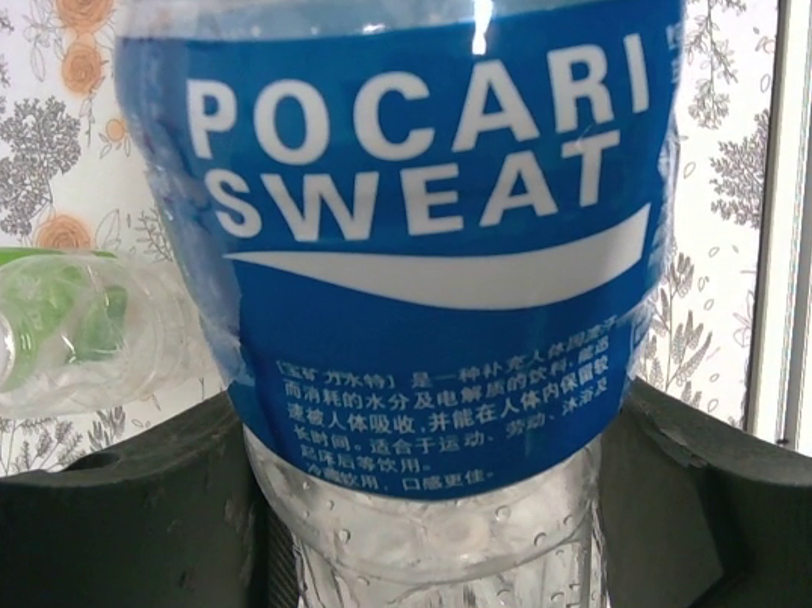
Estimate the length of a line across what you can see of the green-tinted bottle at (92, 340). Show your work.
Physical size ≈ 6.3 cm
Edge pixels: (92, 251), (92, 411)
Apparent size = 411 − 251 = 160 px
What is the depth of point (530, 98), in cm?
5.2
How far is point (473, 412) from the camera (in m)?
0.06
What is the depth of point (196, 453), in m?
0.08
